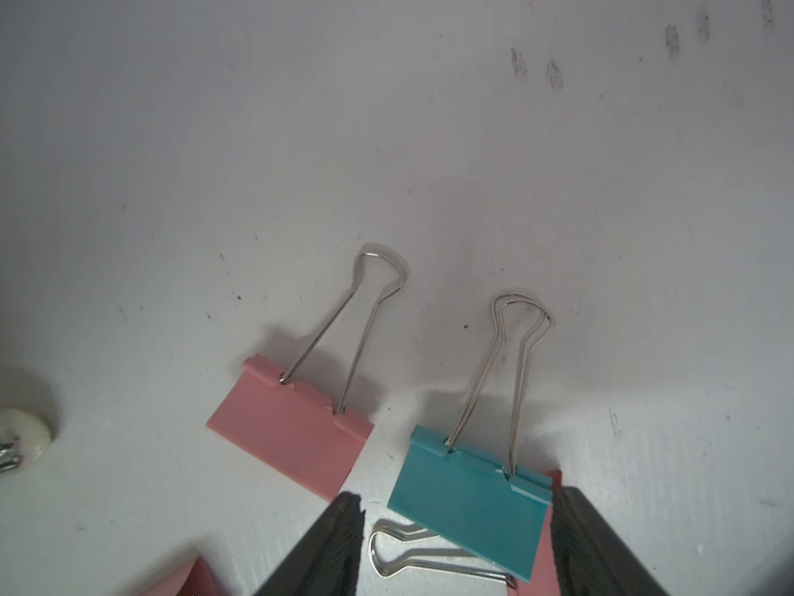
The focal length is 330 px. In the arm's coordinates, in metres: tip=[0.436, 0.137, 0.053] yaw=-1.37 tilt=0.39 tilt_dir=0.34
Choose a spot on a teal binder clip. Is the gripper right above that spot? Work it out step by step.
Teal binder clip: at (476, 511)
Where the gripper would land: (444, 462)
Error right in the image: about 0.011 m
Error up in the image: about -0.012 m
Image right, in the arm's axes = (cos(yaw), sin(yaw)) = (cos(-1.37), sin(-1.37)) = (0.199, -0.980)
Image up, in the arm's axes = (-sin(yaw), cos(yaw)) = (0.980, 0.199)
Move = error right * image right + error up * image up = 0.011 * (0.199, -0.980) + (-0.012) * (0.980, 0.199) = (-0.010, -0.013) m
New position = tip + move = (0.436, 0.137) + (-0.010, -0.013) = (0.426, 0.124) m
Distance to move = sqrt((-0.010)^2 + (-0.013)^2) = 0.016 m
Lined up (within 0.02 m)? 0.016 < 0.02, so yes
